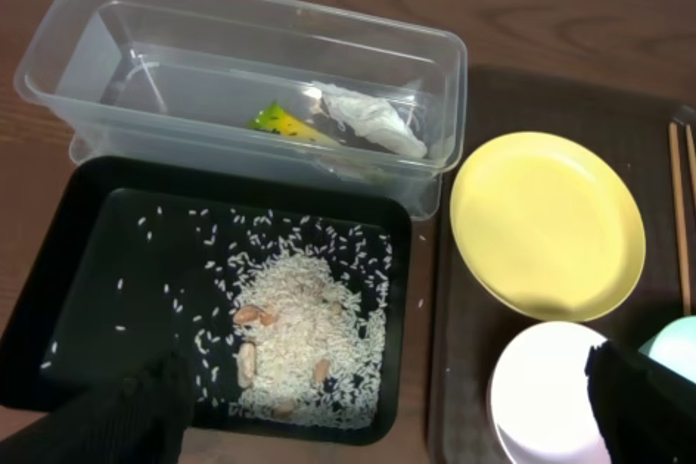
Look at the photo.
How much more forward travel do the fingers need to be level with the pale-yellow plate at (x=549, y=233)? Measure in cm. 31.6
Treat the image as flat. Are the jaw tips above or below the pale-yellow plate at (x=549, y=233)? below
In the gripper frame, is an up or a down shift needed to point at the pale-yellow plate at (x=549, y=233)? down
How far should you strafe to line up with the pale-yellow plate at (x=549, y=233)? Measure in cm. right by 15.0
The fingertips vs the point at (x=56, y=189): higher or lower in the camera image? lower
